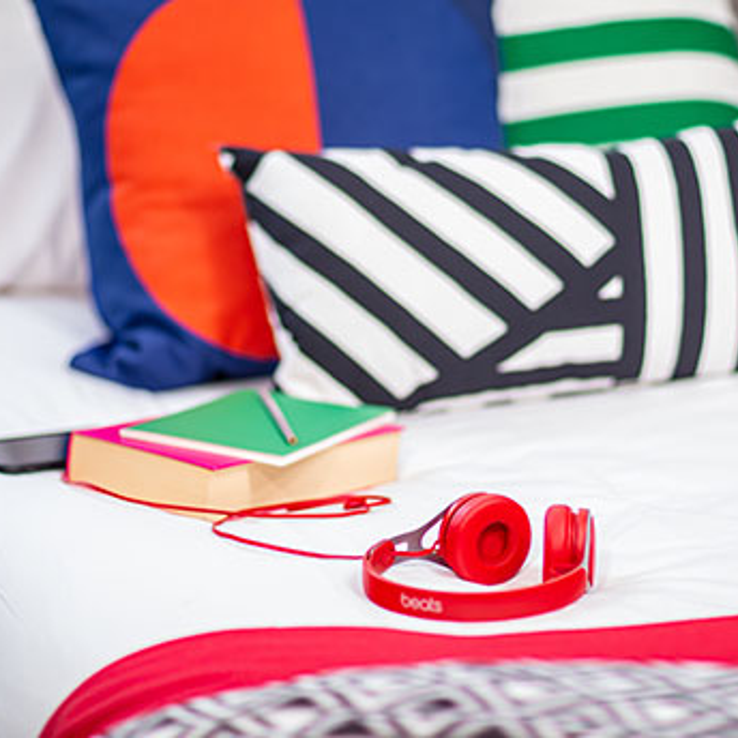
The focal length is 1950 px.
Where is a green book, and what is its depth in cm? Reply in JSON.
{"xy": [260, 427], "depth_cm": 152.2}
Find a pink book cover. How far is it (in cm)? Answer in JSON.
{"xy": [185, 451], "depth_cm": 147.2}
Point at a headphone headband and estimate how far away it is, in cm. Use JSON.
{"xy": [479, 601], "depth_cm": 124.9}
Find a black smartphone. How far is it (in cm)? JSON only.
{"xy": [22, 453], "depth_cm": 155.0}
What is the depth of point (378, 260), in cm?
167.5
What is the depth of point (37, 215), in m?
2.144
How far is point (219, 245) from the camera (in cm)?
180.5
